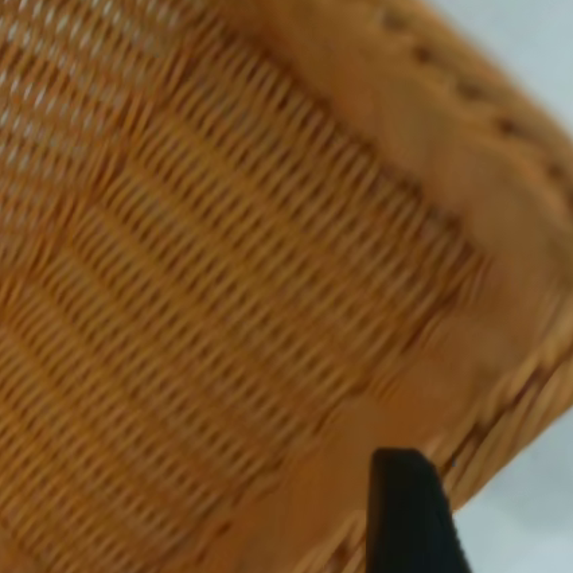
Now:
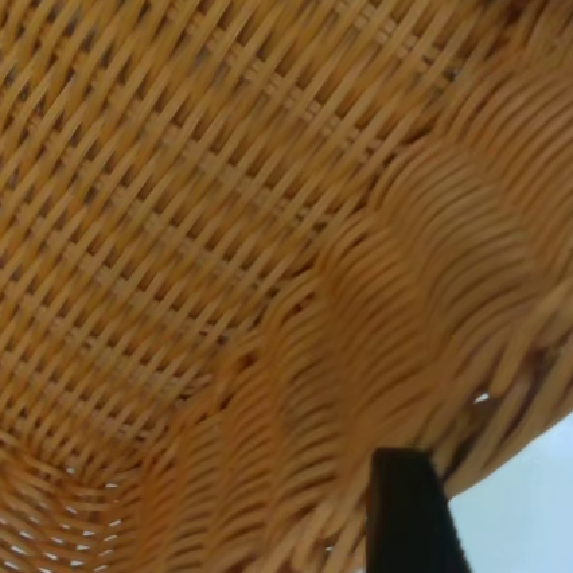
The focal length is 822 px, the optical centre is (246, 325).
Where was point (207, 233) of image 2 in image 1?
[210, 431]
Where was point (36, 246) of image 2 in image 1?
[90, 422]
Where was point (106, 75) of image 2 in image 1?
[163, 318]
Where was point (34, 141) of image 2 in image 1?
[105, 351]
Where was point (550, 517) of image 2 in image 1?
out of view
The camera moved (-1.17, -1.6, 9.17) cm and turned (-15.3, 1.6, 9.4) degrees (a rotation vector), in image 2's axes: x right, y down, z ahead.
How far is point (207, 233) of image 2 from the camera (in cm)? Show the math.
Same point in image 1: (210, 431)
Lens distortion: small
With the camera's turn undone = (210, 431) rotated by (15.3, -1.6, -9.4) degrees = (187, 218)
Parallax in x = 187 - 207 = -20 px
Pixels from centre = 187 - 246 = -59 px
Depth = (focal length * move right - pixels from centre * move ahead) / parallax = (822 * (-1.17) - (-59) * 9.17) / (-20) = (-961.74 - (-541.03)) / (-20) = -420.71 / (-20) = 21.0 cm
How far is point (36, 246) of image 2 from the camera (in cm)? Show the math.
Same point in image 1: (90, 422)
Lens distortion: small
With the camera's turn undone = (90, 422) rotated by (15.3, -1.6, -9.4) degrees = (66, 228)
Parallax in x = 66 - 36 = 30 px
Pixels from centre = 66 - 246 = -180 px
Depth = (focal length * move right - pixels from centre * move ahead) / parallax = (822 * (-1.17) - (-180) * 9.17) / 30 = (-961.74 - (-1650.6)) / 30 = 688.86 / 30 = 23.0 cm
